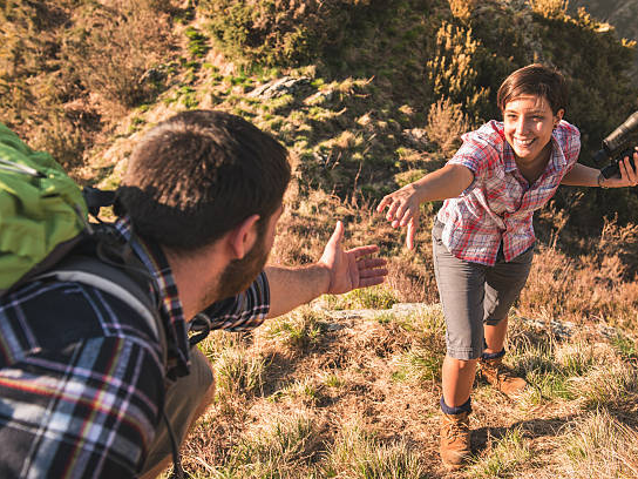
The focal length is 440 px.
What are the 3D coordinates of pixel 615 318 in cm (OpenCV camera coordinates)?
(273, 73, 411)

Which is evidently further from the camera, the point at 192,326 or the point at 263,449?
the point at 263,449

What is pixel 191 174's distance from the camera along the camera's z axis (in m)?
1.25

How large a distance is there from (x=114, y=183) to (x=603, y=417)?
699 cm

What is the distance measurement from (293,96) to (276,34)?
1.08 m

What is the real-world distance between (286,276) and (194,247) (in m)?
0.88

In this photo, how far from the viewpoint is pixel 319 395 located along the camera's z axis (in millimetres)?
2719

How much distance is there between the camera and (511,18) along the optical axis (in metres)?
10.3

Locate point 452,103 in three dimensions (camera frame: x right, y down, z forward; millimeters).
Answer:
(2352, -2398, 7823)

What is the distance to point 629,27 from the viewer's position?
79.4 feet

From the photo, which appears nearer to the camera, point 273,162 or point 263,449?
point 273,162

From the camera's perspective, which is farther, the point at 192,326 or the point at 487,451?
the point at 487,451

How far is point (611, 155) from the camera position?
100.0 inches

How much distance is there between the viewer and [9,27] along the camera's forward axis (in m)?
9.78

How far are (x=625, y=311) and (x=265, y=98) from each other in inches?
228

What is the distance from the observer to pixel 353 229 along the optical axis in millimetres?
5967

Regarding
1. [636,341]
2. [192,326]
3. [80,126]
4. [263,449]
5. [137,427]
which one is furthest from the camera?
[80,126]

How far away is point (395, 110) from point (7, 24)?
9.07 m

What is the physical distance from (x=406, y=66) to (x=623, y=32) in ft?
76.7

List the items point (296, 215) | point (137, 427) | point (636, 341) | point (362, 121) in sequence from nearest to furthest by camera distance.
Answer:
point (137, 427) < point (636, 341) < point (296, 215) < point (362, 121)

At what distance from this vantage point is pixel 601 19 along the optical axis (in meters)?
25.4

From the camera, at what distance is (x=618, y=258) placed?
6.34 m

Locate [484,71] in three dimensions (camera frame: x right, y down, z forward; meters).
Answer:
(3.15, -3.20, 8.42)
